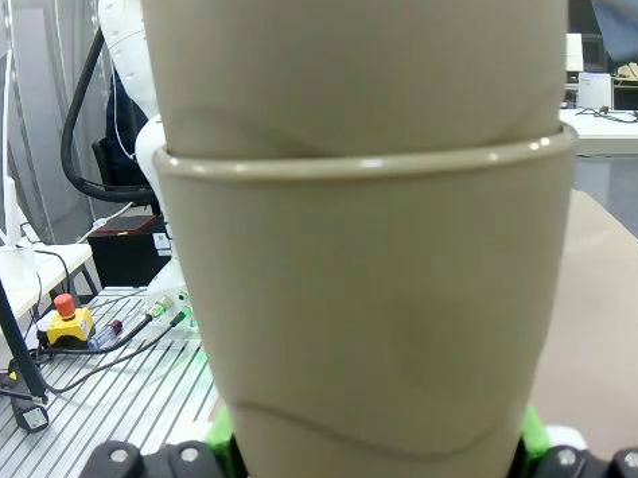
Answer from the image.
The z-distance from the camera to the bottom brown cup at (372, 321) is 68 mm.
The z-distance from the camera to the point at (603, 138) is 1468 mm.
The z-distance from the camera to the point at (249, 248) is 68 mm.
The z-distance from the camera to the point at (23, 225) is 1079 mm.
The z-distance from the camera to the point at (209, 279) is 75 mm.
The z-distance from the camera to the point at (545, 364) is 459 mm.
